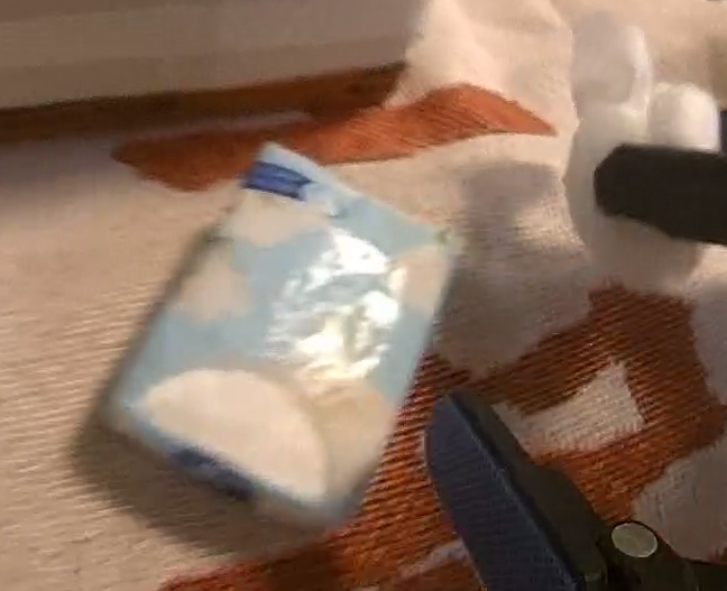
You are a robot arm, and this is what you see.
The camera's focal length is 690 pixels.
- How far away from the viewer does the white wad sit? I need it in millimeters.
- About 149 millimetres
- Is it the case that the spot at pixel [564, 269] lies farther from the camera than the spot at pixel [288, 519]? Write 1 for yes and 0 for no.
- 1
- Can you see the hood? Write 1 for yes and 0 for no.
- 0
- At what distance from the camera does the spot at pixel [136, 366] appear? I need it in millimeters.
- About 128 millimetres
